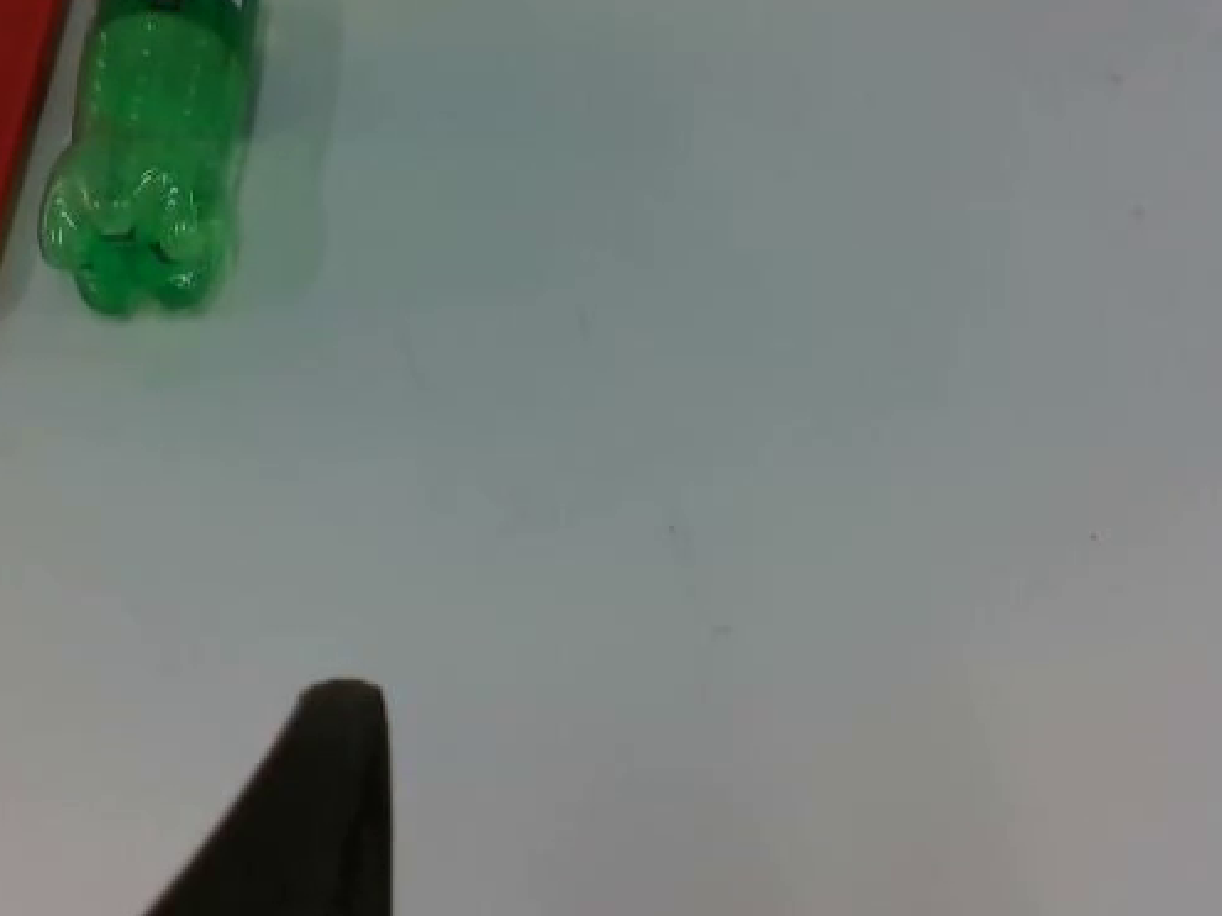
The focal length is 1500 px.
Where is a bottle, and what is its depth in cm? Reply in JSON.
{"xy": [141, 193], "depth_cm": 48.9}
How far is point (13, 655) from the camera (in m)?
0.431
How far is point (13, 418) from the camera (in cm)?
48.7
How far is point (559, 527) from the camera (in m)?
0.453
